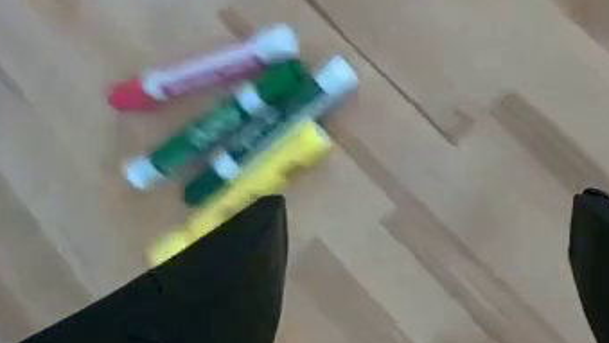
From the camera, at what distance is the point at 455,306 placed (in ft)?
0.981

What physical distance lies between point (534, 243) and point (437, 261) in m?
0.050

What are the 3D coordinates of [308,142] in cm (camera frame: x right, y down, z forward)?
(0.3, -1.6, 31.7)

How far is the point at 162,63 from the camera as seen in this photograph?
1.204ft

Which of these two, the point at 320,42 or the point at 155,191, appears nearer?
the point at 320,42

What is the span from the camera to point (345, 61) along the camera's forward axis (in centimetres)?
31.6

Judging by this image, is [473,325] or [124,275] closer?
[473,325]

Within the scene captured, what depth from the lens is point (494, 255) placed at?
291 mm

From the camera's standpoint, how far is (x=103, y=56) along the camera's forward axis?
383mm

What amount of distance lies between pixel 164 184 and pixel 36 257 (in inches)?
4.06

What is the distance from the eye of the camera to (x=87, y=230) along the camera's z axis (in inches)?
15.18

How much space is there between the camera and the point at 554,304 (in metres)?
0.280

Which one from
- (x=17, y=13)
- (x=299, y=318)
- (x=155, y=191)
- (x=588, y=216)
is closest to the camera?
(x=588, y=216)

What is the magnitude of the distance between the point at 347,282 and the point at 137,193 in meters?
0.142

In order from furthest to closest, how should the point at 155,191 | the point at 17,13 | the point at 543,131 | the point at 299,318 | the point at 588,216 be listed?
the point at 17,13
the point at 155,191
the point at 299,318
the point at 543,131
the point at 588,216

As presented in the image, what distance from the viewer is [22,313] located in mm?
403

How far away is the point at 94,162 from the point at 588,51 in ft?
0.973

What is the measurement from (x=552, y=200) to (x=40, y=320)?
0.319 metres

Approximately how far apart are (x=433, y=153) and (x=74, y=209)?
229mm

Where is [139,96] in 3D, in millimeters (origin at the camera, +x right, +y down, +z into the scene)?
(-98, -46, 368)

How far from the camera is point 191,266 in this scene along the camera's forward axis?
0.261 ft

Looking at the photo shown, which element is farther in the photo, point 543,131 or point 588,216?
point 543,131

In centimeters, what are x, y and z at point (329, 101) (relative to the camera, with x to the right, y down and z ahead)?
(1.4, -3.9, 32.2)
